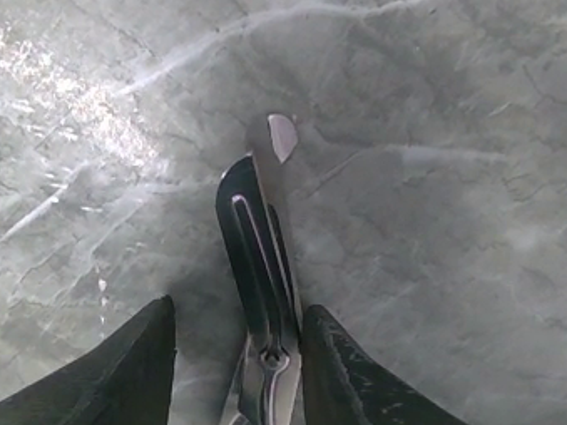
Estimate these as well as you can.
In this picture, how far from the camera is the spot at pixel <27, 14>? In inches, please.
5.1
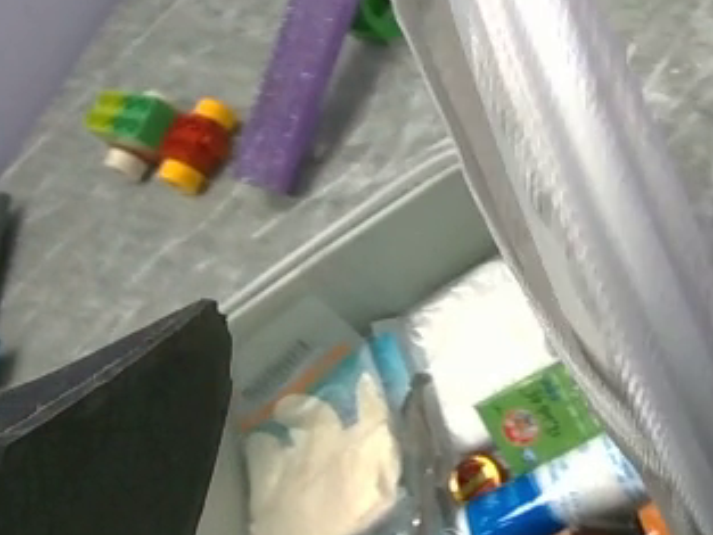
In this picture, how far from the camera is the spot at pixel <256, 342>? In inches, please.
17.5
